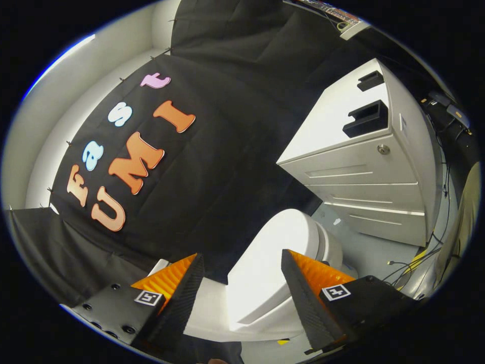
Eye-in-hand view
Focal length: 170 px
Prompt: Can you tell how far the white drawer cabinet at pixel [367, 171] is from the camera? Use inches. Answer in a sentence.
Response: That's 9.1 inches.

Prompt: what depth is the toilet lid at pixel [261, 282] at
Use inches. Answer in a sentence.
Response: The camera is 13.3 inches from the toilet lid at pixel [261, 282].

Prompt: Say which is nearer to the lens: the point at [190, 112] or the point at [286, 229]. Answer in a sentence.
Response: That's the point at [286, 229].

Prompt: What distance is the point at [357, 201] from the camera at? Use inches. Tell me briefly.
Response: Looks like 13.9 inches.

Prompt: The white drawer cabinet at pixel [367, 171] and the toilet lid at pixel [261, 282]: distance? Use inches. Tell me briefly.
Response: Just about 14.7 inches.

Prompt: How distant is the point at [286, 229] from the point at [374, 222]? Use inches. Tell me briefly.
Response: roughly 10.9 inches

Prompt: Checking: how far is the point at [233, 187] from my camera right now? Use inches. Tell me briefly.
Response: Close to 40.6 inches.

